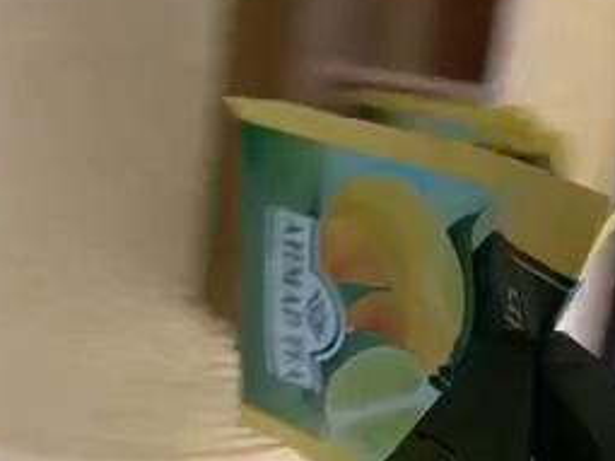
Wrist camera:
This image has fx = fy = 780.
the green tea sachet located at (348, 300) ↔ pixel (396, 206) distance - 0.021 metres
the green tea sachet located at (348, 300) camera depth - 0.138 metres
additional distance pixel (343, 428) beyond pixel (473, 312) - 0.027 metres
true distance pixel (314, 433) to pixel (526, 102) - 0.211 metres
pixel (396, 206) distance to camera - 0.127 metres
farthest of pixel (526, 102) and pixel (563, 339) - Pixel (526, 102)
